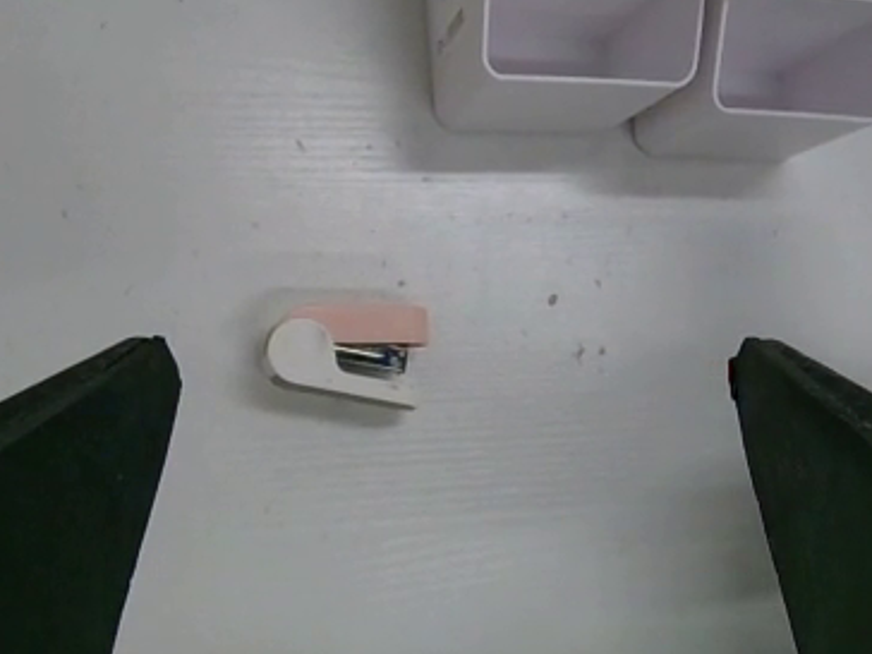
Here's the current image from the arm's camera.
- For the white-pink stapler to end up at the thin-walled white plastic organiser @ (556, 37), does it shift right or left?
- Right
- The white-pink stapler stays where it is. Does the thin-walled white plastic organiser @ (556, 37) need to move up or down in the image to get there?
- Down
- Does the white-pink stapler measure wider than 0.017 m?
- Yes
